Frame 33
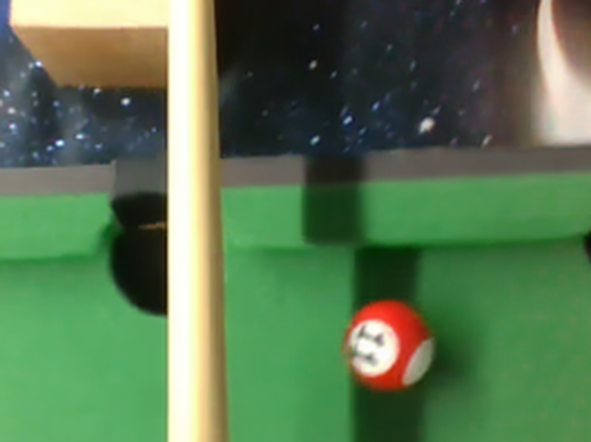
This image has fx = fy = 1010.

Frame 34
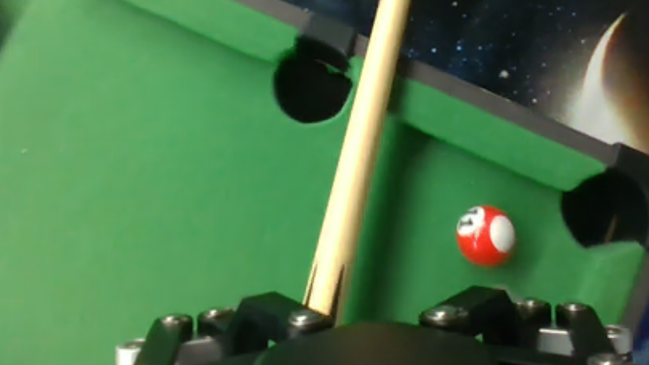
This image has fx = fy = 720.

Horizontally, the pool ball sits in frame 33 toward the right.
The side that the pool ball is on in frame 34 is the right.
